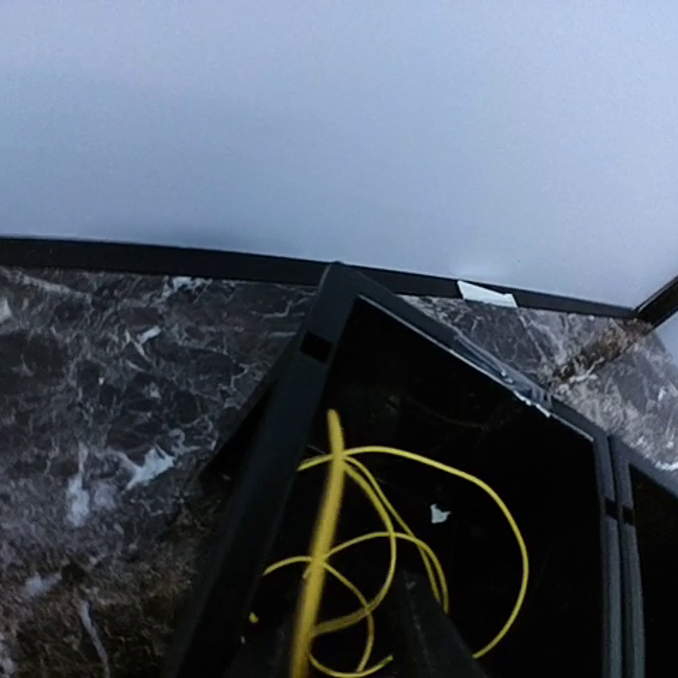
How far above or below the gripper's pointing line is the black tray at pixel x=413, y=387 in the wrist camera image? No need to be exact. Reply in plain English.
=> Offset is 14 mm up.
How far apart sideways are the gripper tips and the black tray at pixel x=413, y=387, and in what direction? No need to be exact. Reply in plain English.
=> About 20 mm right.
What depth would a depth sensor at the camera report for the black tray at pixel x=413, y=387? No need to be exact. Reply in plain English.
=> Approximately 148 mm.
